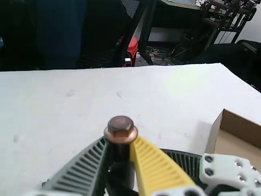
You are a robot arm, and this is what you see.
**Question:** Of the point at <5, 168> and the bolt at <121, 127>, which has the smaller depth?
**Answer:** bolt at <121, 127>

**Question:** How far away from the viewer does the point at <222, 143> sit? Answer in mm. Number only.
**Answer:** 454

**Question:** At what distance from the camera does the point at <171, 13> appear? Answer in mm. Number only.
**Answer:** 2256

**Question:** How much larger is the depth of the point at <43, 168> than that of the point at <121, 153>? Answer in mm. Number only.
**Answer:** 190

